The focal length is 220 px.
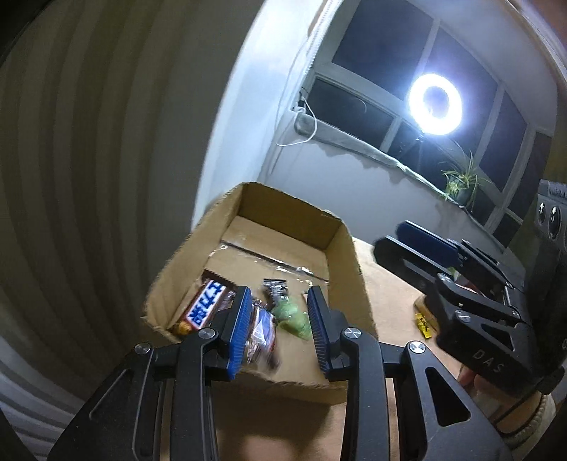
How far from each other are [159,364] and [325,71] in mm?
1653

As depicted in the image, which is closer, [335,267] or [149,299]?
[149,299]

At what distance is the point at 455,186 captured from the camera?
0.685 m

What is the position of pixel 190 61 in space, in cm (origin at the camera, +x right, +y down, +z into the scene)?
(-6.1, -12.1, 10.5)

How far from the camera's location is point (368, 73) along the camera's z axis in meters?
1.122

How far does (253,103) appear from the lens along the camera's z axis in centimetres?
23.8

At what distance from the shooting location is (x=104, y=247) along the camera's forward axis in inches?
8.24

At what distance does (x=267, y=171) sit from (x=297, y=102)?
1.438ft

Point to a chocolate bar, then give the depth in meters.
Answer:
(207, 306), 0.168 meters

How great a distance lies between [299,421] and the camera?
13.0cm

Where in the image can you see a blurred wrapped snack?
[260,335]

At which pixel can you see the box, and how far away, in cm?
[340, 234], 32.5 cm

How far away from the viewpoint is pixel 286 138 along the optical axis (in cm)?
73.4

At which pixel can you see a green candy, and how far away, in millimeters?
(294, 317), 211 millimeters

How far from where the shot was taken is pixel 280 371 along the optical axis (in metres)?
0.164

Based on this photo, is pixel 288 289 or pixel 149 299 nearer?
pixel 149 299

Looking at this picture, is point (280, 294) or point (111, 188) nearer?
point (111, 188)

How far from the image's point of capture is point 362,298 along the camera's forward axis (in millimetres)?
203

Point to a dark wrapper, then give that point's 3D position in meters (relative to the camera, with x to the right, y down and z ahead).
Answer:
[274, 287], at (-0.005, 0.059, 0.241)

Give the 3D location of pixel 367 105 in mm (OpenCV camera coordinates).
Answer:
(640, -942, 1272)

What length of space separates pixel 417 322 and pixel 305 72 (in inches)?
34.54

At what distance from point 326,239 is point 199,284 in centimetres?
21.4
